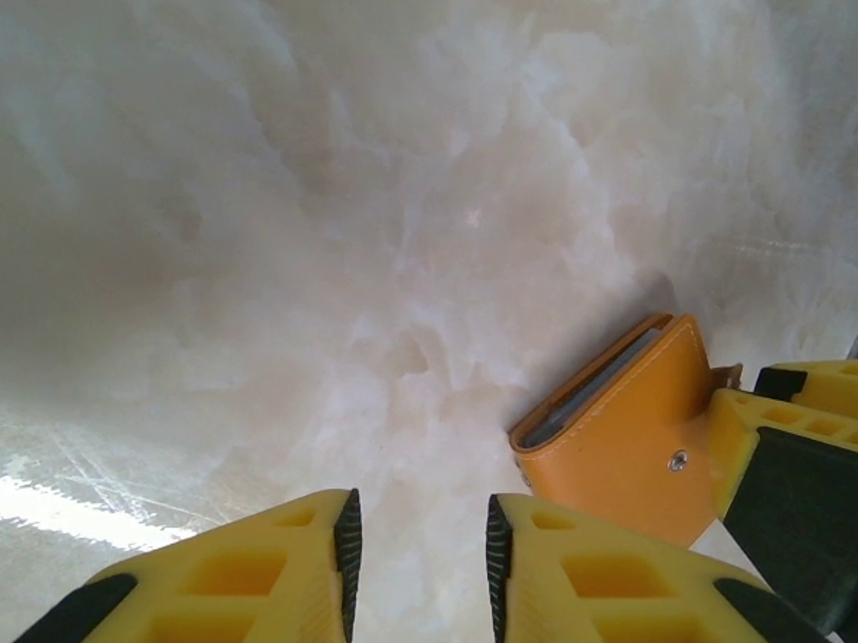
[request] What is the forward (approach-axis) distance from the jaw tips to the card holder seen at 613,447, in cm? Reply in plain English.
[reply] The forward offset of the card holder seen at 613,447 from the gripper's fingertips along the gripper's axis is 7.4 cm.
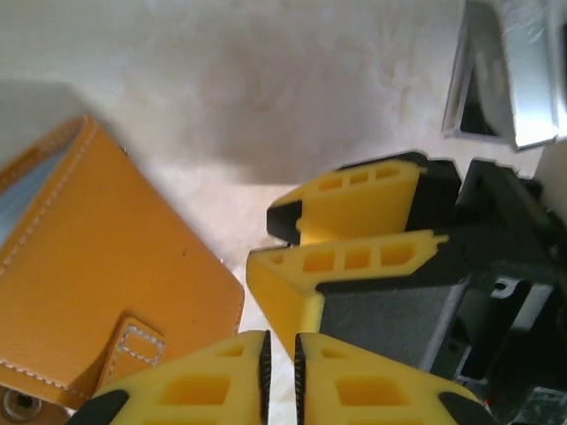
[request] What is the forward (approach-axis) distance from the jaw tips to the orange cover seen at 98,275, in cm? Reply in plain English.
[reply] The forward offset of the orange cover seen at 98,275 from the gripper's fingertips along the gripper's axis is 2.5 cm.
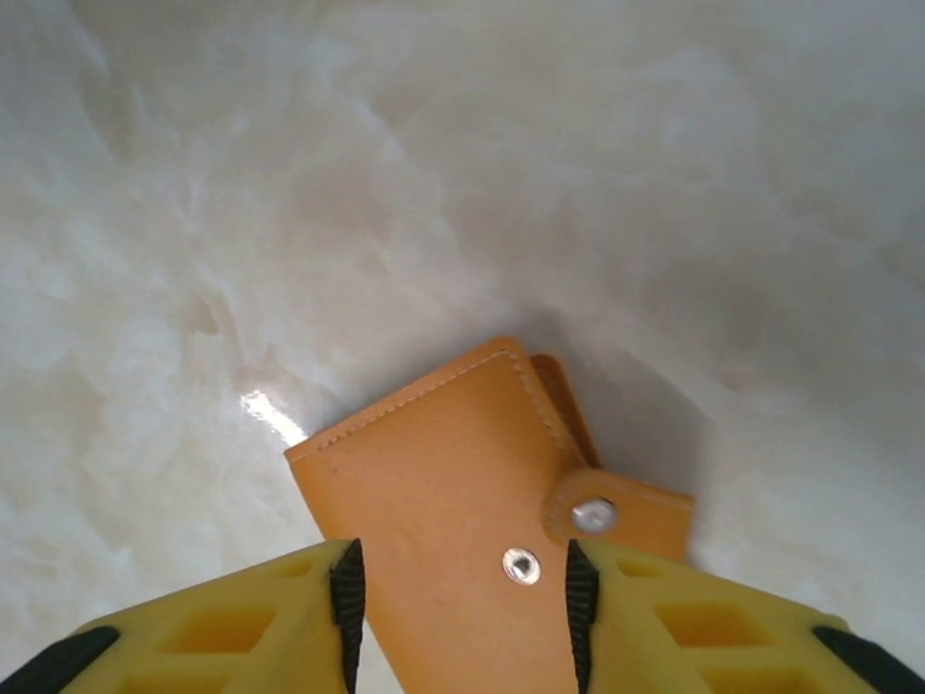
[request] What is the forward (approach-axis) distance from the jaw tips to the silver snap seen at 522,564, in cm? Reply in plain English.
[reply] The forward offset of the silver snap seen at 522,564 from the gripper's fingertips along the gripper's axis is 3.4 cm.
